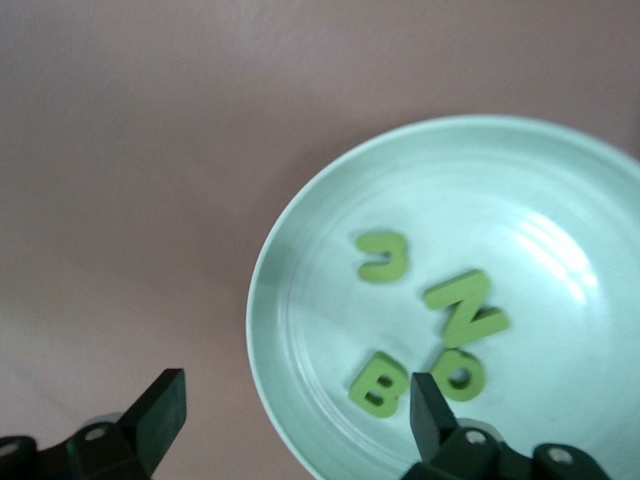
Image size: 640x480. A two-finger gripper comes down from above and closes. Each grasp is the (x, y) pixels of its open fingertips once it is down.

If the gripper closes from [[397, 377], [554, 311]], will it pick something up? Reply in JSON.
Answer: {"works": false, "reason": "blocked"}

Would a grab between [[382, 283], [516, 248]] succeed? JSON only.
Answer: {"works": false, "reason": "slips"}

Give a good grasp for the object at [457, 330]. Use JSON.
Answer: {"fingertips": [[411, 351], [520, 311]]}

